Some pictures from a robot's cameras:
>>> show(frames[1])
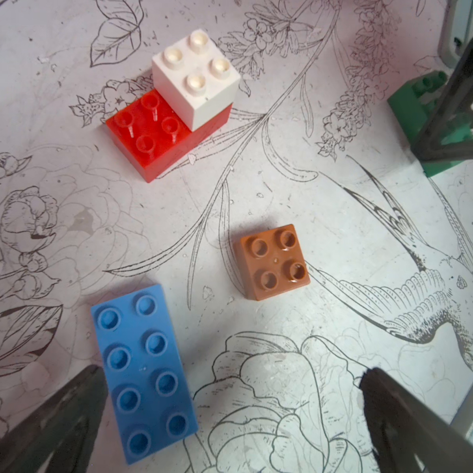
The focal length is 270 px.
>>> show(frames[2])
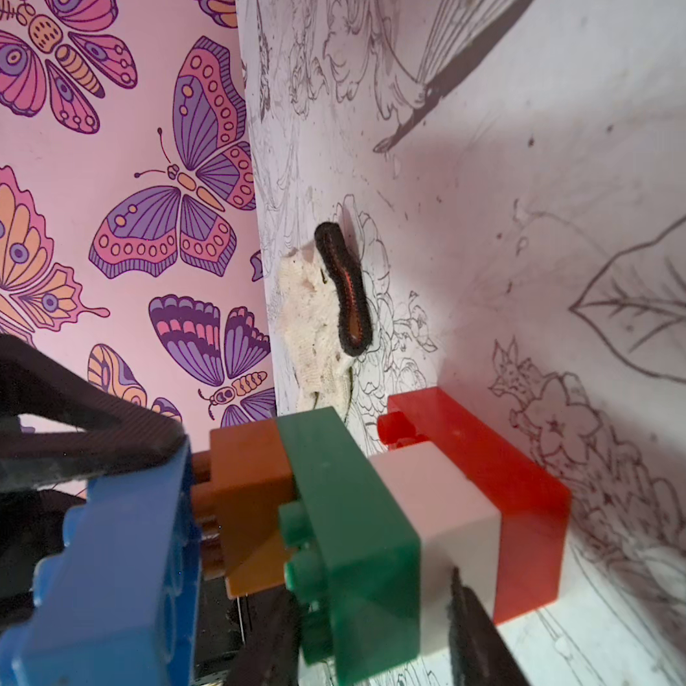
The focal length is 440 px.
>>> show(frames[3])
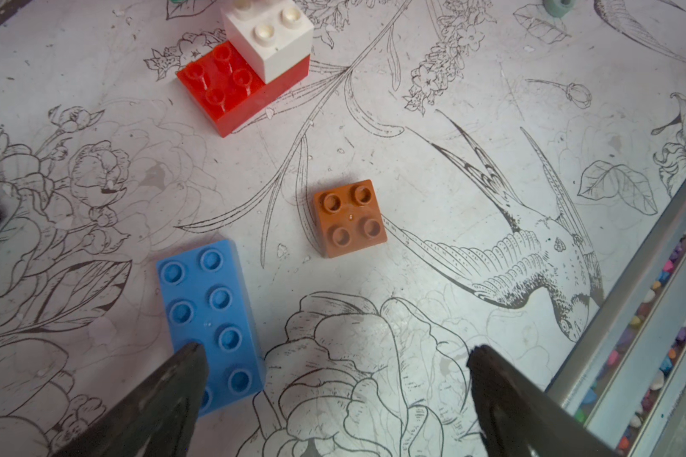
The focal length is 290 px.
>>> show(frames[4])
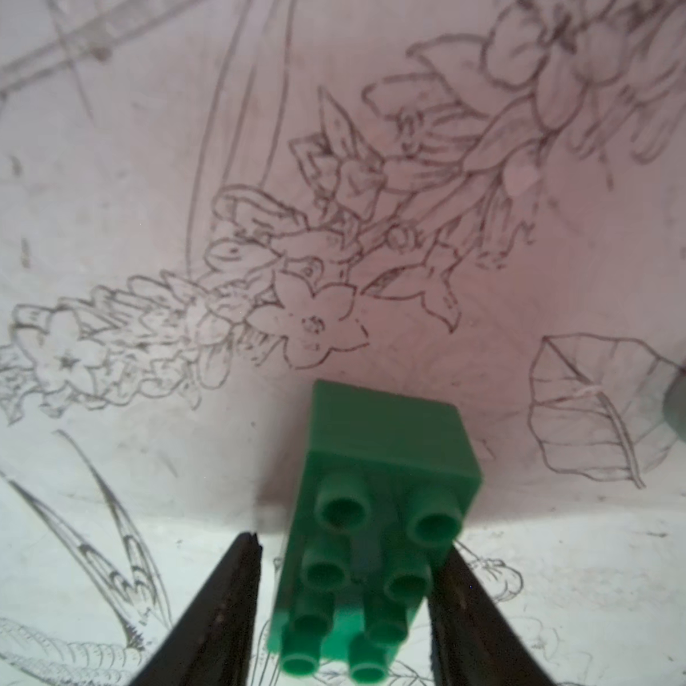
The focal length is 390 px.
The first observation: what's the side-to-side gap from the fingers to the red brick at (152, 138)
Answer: 43 mm left
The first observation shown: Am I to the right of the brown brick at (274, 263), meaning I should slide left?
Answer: No
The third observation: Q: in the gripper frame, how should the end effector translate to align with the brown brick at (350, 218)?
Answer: 5 mm right; 14 mm up
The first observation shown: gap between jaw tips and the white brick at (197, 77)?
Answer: 126 mm
